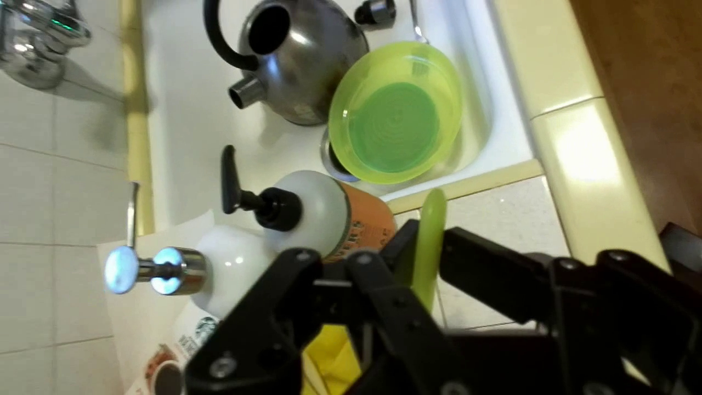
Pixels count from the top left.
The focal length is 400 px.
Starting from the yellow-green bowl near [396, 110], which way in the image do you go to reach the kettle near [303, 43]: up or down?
Up.

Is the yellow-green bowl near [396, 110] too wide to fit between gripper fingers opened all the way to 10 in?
No.

